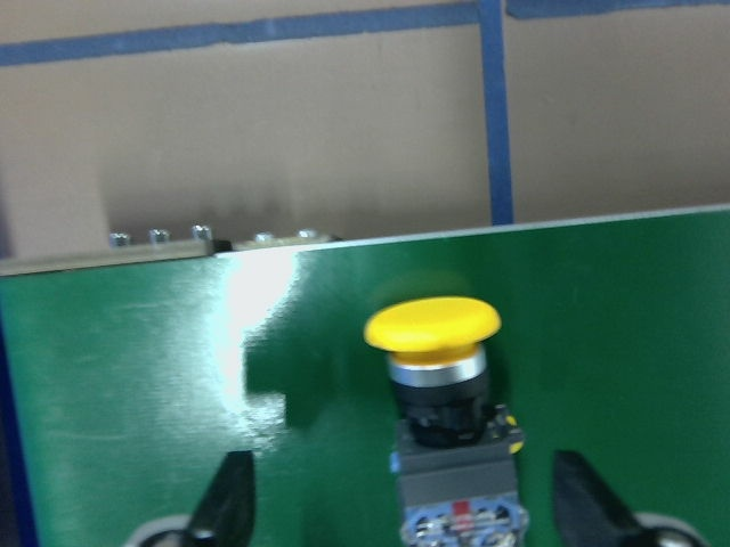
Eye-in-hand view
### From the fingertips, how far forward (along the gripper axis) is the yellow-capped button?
0.011 meters

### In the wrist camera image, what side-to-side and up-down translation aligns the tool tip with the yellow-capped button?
right: 0.011 meters, up: 0.041 meters

